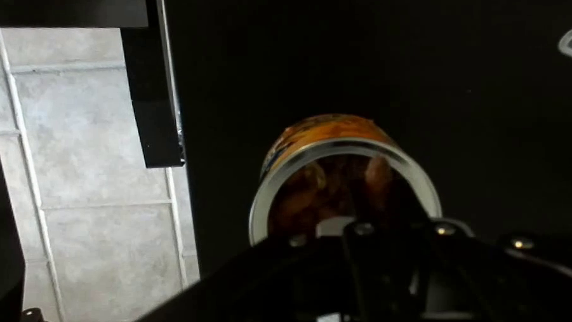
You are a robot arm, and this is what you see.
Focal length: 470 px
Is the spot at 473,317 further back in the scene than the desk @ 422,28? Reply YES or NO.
NO
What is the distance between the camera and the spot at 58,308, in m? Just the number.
1.260
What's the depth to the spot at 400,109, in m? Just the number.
0.259
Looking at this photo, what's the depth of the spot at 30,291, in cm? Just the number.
124.2
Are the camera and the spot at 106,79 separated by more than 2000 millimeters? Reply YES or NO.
NO
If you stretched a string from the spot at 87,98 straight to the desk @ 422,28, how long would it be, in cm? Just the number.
98.8
